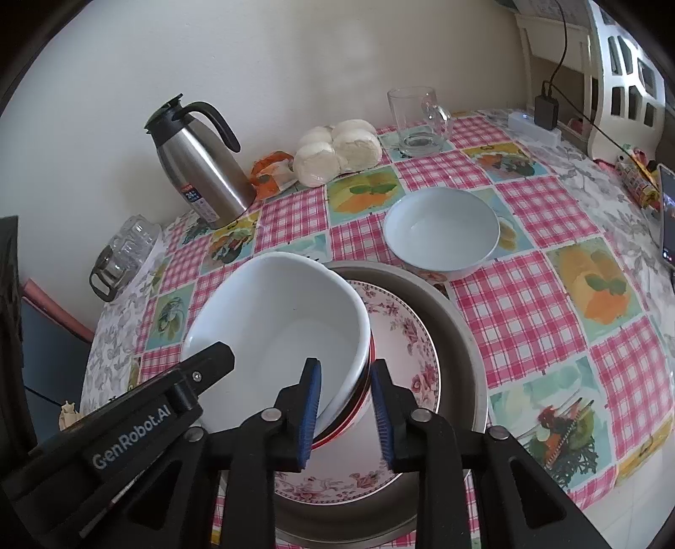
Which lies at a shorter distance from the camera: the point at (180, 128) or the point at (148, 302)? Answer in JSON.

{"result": "point at (180, 128)"}

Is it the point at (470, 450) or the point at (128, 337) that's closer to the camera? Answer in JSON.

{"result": "point at (470, 450)"}

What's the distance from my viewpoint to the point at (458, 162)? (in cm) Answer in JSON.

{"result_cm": 34.7}

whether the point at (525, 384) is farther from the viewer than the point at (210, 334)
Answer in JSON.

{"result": true}

